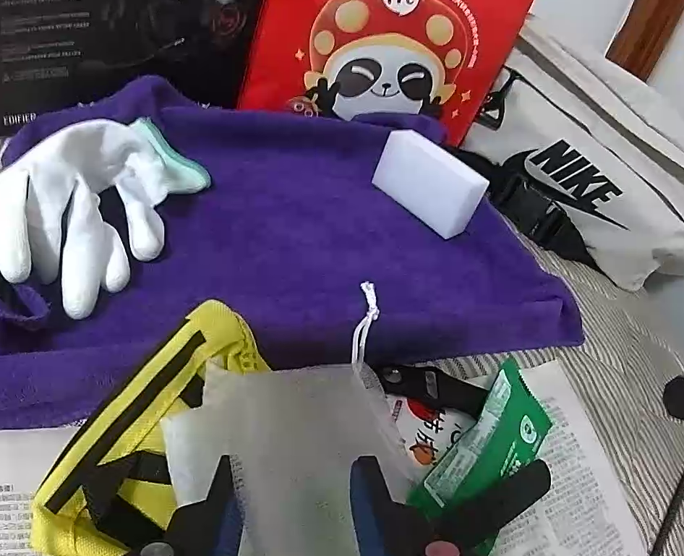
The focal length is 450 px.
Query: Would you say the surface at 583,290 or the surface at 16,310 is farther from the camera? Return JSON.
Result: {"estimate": "surface at 583,290"}
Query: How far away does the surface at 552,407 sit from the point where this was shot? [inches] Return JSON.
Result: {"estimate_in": 9.9}
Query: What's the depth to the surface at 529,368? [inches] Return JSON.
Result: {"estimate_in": 10.6}
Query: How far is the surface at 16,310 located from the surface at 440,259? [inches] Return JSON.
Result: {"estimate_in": 10.5}
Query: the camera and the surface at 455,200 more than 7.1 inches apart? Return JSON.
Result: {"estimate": true}
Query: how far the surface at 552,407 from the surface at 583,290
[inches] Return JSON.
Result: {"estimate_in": 7.2}
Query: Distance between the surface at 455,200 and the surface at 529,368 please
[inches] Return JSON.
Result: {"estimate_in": 5.1}
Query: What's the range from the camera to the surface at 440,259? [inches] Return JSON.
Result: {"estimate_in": 12.4}
